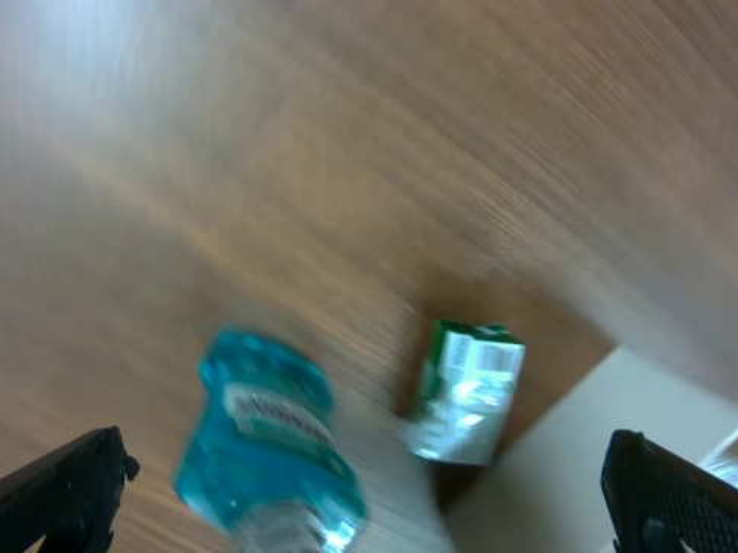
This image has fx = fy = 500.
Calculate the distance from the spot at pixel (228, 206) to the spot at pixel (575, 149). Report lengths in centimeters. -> roughly 21.6 cm
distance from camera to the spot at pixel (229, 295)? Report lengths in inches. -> 11.5 in.
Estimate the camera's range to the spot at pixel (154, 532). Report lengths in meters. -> It's roughly 0.319 m from the lens.
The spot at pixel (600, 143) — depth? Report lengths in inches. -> Looks like 12.5 in.
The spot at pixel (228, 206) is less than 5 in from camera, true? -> No
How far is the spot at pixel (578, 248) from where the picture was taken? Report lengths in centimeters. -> About 33.1 cm.
